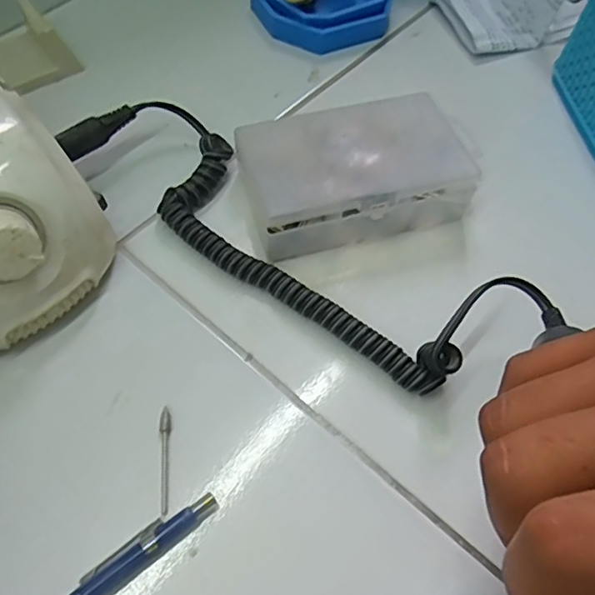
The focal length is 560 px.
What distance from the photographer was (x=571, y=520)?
123 millimetres

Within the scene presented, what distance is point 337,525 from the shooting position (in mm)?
237

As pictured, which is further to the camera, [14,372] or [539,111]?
[539,111]

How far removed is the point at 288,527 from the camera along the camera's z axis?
0.770 ft

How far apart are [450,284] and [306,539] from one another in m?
0.148

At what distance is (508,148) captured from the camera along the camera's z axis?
35.5 cm

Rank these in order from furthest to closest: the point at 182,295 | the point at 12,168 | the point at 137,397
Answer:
the point at 182,295
the point at 137,397
the point at 12,168

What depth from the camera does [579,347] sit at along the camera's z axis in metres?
0.177

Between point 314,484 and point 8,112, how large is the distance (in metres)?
0.212

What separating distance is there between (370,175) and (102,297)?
0.149 metres

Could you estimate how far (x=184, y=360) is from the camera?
269 millimetres

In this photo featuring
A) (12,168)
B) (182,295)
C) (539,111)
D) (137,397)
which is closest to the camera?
(12,168)

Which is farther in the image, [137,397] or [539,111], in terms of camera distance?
[539,111]

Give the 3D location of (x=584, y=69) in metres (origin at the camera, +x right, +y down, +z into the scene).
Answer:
(0.177, -0.140, 0.342)

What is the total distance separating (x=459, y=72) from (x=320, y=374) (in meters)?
0.248

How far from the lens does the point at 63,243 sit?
251 millimetres

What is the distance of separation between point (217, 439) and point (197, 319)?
0.202 feet

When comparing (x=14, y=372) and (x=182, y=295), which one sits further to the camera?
(x=182, y=295)

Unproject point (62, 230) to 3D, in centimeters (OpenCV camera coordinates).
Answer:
(-10.5, -3.0, 24.9)

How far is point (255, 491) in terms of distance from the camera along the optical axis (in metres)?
0.240

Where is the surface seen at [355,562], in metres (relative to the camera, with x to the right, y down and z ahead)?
(0.024, 0.110, 0.230)

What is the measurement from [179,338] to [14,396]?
77 mm

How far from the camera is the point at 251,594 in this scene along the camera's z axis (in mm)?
221
